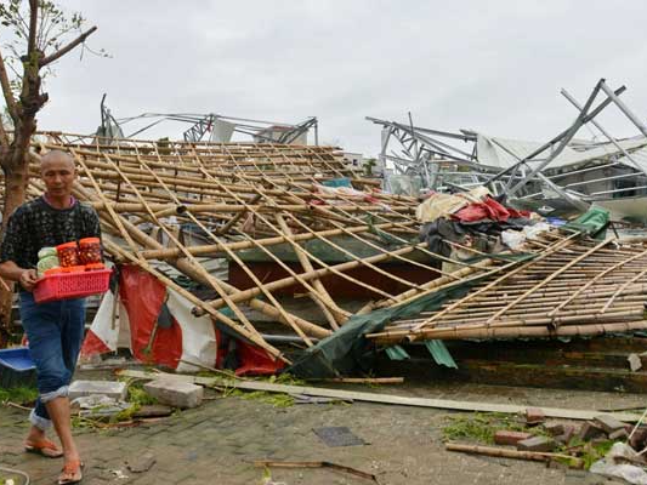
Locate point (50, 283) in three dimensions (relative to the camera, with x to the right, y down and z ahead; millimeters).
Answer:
(-1194, 178, 2795)

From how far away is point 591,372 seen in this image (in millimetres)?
4419

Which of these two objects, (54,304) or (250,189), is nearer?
(54,304)

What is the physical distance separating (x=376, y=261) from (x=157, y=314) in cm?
223

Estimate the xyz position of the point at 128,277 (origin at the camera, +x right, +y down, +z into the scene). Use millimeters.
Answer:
(-1731, 306, 5664)

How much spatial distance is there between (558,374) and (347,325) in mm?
1520

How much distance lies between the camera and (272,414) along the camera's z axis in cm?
392

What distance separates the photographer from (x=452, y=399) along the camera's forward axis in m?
4.26

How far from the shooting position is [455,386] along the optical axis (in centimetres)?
467

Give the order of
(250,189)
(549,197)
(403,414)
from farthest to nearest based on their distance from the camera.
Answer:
(549,197) > (250,189) > (403,414)

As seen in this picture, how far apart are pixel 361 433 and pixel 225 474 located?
90cm

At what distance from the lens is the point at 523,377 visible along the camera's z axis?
4584 millimetres

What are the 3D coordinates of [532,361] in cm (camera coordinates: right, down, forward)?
(154, 88, 473)

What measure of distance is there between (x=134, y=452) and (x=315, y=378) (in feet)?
5.56

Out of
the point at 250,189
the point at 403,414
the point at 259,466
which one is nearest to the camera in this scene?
the point at 259,466

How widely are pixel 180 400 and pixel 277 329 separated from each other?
219 centimetres

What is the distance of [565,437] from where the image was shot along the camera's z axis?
313 centimetres

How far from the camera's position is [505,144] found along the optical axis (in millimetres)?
14630

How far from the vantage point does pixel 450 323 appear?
4.73 metres

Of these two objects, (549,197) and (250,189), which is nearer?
(250,189)

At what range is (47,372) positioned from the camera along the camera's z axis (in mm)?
2877

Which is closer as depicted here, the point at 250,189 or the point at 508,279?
the point at 508,279

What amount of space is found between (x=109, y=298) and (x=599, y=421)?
13.5 ft
